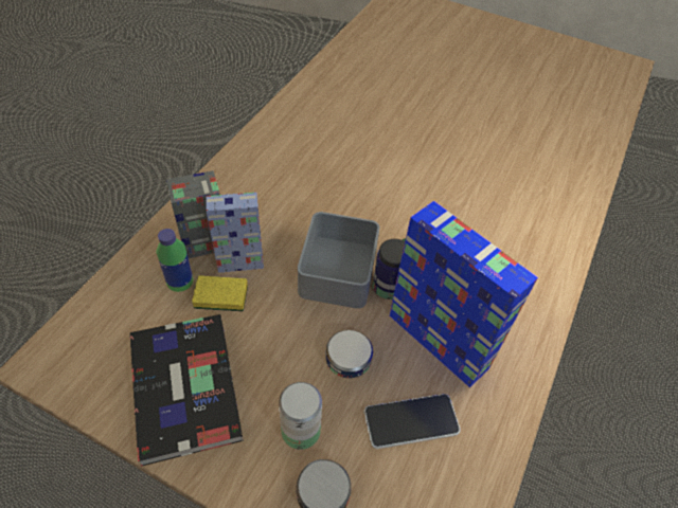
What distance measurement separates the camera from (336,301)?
112.3 cm

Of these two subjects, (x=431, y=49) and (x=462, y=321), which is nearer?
(x=462, y=321)

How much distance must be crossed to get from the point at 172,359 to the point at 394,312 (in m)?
0.416

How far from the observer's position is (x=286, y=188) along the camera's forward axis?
132.5 cm

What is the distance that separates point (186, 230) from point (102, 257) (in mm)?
1242

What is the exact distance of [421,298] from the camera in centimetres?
100.0

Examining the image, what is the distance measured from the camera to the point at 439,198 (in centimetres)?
132.8

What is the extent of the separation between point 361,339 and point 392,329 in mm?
84

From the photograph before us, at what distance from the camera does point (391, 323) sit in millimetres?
1112

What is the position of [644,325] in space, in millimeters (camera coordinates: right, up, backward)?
(1124, -263, -2120)

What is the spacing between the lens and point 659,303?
7.170ft

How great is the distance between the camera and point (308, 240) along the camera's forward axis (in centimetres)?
114.8

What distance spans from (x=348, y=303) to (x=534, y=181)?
584 millimetres

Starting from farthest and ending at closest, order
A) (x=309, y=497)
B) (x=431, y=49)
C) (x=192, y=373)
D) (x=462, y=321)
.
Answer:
(x=431, y=49) > (x=192, y=373) > (x=462, y=321) > (x=309, y=497)

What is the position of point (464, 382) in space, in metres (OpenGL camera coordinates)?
(0.226, -0.232, -1.038)

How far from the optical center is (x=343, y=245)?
4.019ft

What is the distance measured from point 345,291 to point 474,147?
587 mm

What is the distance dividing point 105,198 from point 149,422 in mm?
1669

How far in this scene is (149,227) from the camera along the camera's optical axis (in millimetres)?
1236

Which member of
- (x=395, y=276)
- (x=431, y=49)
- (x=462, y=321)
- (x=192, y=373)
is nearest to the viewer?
(x=462, y=321)

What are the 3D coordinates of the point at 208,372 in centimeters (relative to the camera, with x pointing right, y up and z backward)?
(-22.9, -20.6, -100.7)

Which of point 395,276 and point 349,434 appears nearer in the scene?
point 349,434
